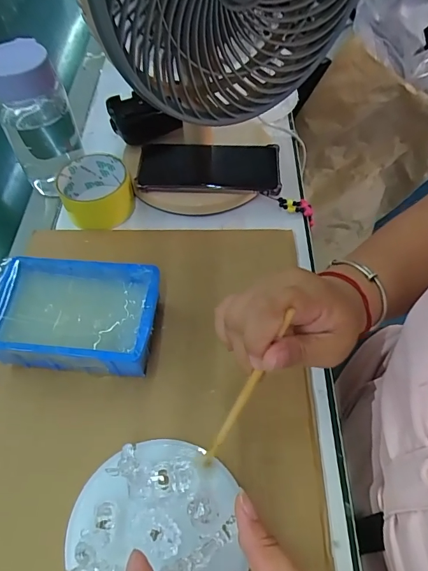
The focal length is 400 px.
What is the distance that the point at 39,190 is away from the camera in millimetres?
499

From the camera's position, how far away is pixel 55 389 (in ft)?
1.178

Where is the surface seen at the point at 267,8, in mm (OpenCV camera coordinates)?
(41, -214, 322)

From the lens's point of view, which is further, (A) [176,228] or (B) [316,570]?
(A) [176,228]

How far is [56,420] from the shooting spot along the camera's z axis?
0.351 m

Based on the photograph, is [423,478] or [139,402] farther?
[139,402]

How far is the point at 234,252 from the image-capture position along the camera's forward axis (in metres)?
0.452

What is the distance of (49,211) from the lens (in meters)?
0.490

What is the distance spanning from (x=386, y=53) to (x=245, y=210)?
57.8cm

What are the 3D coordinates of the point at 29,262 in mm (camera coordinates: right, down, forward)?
(-174, -22, 371)

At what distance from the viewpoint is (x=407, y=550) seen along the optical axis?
0.215m

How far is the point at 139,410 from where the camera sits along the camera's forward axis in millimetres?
347

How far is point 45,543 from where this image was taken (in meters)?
0.300

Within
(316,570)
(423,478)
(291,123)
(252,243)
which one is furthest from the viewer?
(291,123)

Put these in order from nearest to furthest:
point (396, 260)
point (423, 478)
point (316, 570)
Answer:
point (423, 478)
point (316, 570)
point (396, 260)

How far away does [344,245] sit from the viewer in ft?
3.399

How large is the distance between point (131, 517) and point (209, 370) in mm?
132

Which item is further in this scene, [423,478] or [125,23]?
[125,23]

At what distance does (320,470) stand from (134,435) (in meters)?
0.156

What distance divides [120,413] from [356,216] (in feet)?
2.815

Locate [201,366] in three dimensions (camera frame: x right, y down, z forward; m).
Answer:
(-0.011, 0.074, 0.359)

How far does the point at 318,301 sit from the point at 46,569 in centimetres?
28.3

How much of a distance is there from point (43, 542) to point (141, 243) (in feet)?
0.980
